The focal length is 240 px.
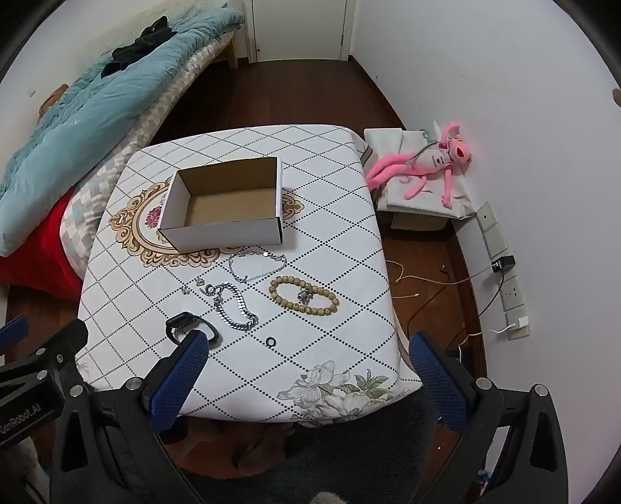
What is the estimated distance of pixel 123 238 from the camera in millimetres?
360

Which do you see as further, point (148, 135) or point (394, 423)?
point (148, 135)

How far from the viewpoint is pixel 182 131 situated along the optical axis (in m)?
1.146

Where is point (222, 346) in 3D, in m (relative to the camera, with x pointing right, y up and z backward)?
(-0.117, -0.113, -0.299)

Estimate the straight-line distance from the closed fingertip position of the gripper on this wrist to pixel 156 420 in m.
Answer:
0.092

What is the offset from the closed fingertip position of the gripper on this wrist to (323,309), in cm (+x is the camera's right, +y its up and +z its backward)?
(1.9, -2.6, -18.9)

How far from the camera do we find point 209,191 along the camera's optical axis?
39.3cm

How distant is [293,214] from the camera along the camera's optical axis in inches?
15.17

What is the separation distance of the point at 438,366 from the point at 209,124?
154.1 centimetres

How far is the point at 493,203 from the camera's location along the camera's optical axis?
0.574 meters

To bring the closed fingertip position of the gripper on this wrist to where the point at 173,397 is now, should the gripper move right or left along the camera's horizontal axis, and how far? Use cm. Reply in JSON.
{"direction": "left", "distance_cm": 5.2}

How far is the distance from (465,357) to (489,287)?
0.260 m

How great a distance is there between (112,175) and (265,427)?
2.748 feet

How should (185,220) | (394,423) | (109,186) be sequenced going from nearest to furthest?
(394,423) < (185,220) < (109,186)

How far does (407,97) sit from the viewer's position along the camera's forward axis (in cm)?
95.8

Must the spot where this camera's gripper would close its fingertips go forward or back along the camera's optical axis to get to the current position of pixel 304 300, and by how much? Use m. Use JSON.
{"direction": "forward", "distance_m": 0.199}

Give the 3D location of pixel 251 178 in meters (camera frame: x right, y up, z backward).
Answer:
(-0.097, 0.144, -0.380)

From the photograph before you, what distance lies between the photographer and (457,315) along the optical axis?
75.9 cm

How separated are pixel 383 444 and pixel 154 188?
61.0 cm

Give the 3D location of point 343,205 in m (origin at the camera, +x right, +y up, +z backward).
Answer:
(0.058, 0.099, -0.395)

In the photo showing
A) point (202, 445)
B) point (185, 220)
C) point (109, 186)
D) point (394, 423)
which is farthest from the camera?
point (202, 445)

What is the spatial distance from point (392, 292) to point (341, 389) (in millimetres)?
571

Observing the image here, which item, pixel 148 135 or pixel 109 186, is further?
pixel 148 135

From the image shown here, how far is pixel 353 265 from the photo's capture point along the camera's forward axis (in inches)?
13.86

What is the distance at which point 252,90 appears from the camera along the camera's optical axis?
1.346m

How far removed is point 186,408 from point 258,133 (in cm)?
54.1

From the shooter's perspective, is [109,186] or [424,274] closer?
[109,186]
